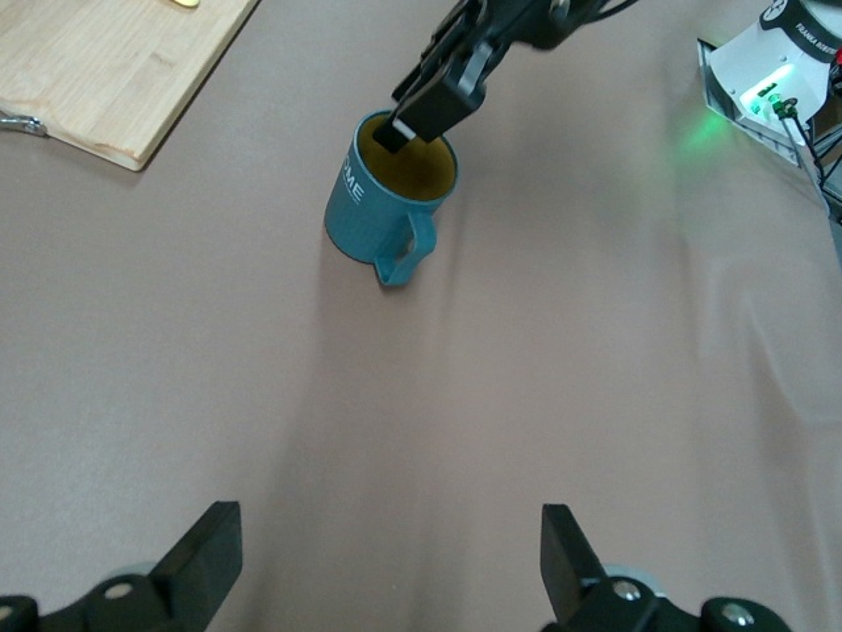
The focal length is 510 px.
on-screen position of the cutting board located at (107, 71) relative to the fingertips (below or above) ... above
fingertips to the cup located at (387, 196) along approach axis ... 19.7 cm
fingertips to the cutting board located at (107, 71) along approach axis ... 23.6 cm
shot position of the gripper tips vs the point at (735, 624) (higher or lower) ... higher
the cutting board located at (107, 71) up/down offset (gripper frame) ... 23.0 cm up
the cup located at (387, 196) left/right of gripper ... left
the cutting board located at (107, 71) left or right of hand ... left
